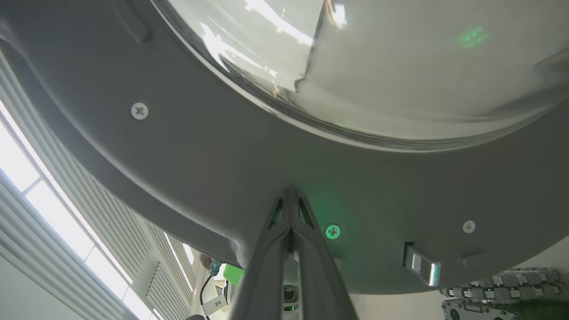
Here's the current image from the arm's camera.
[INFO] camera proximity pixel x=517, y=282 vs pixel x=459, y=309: pixel x=517, y=282
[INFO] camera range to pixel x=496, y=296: 11.2 inches
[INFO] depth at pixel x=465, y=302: 12.5 inches
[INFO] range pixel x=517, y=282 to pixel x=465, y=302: 3.1 inches
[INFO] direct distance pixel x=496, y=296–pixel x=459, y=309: 2.3 inches
